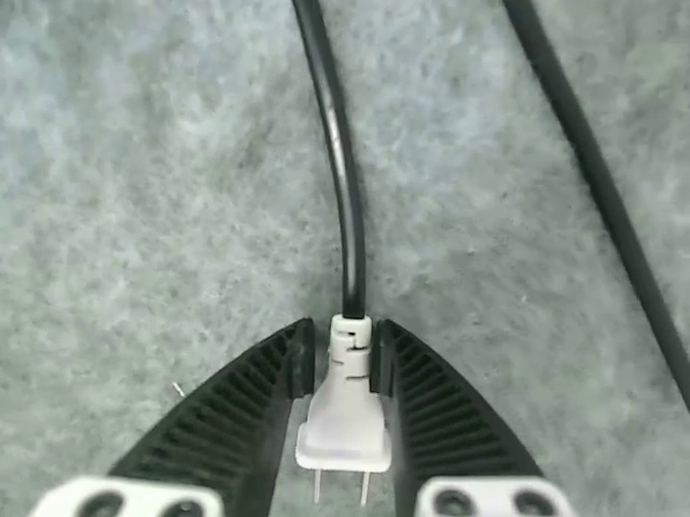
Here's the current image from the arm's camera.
(1) What's the distance from my viewpoint to the grey mat at (129, 162)?
Solution: The grey mat at (129, 162) sits about 11.9 centimetres away.
(2) Determine whether the white plug at (343, 415) is positioned at a distance of less than 30 centimetres from the camera.
Solution: Yes.
(3) Give me the depth of the spot at pixel (201, 251).
Solution: Estimated at 12.6 centimetres.
(4) How far from the camera would you say the spot at pixel (506, 192) is?
Solution: It's about 13.2 centimetres away.
(5) What's the straight distance from the white plug at (343, 415) over to the grey mat at (129, 162)?
Solution: Roughly 8.3 centimetres.
(6) What's the z-distance of the spot at pixel (160, 332) from the camera?
Solution: Roughly 13.0 centimetres.
